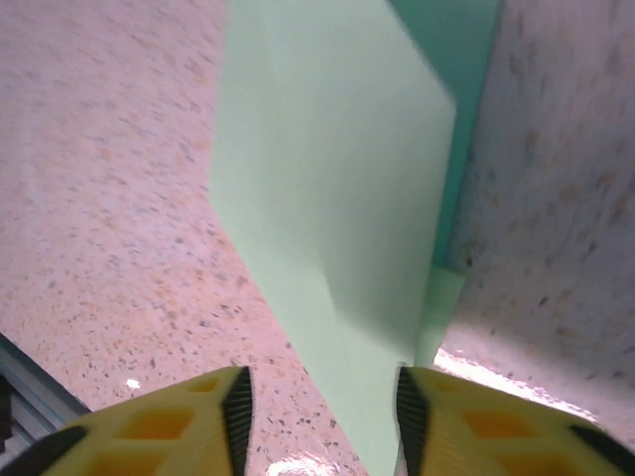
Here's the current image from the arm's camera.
(1) What's the remaining forward stroke to the slim pale green paper plane near x=333, y=121, in mm?
Solution: Along where the gripper points, the separation between its tips and the slim pale green paper plane near x=333, y=121 is 66 mm.
(2) lateral/vertical alignment correction for the slim pale green paper plane near x=333, y=121
Report lengths in mm.
Solution: The horizontal and vertical correction to target the slim pale green paper plane near x=333, y=121 is 3 mm to the right and 51 mm up.
